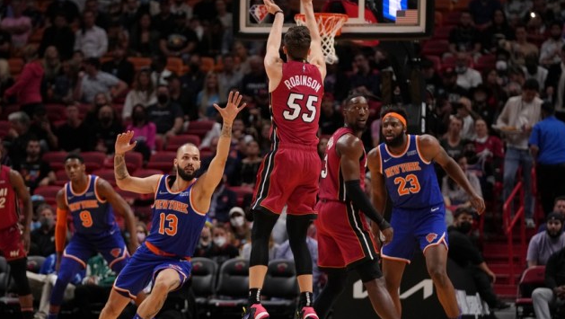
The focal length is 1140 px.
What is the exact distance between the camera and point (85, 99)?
20714mm

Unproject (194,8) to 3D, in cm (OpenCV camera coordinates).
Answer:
(-168, -289, 2188)

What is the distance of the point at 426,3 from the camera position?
12126mm

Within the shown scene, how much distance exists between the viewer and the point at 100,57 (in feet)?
71.3

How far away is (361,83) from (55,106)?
18.8 feet

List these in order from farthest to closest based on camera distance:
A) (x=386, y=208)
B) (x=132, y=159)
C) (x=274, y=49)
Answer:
1. (x=132, y=159)
2. (x=386, y=208)
3. (x=274, y=49)

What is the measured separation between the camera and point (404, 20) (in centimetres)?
1231

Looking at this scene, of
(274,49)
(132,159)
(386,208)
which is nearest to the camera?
(274,49)

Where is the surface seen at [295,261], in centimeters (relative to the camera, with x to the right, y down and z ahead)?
(12, 87, 977)

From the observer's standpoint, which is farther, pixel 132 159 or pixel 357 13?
pixel 132 159

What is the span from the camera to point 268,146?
17893 mm

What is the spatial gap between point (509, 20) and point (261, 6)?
8.78 metres

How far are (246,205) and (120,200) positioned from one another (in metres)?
3.61

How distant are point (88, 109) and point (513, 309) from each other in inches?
330

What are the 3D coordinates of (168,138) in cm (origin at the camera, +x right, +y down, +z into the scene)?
(-191, -35, 1914)

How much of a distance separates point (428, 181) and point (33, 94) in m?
11.2

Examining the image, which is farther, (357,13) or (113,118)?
(113,118)

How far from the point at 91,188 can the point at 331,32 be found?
3.73 meters

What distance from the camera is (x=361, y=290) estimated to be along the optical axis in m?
13.6

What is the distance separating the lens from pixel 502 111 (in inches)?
684

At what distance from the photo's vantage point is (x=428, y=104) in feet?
46.0

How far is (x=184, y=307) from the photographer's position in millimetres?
15104

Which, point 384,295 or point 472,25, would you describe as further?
point 472,25
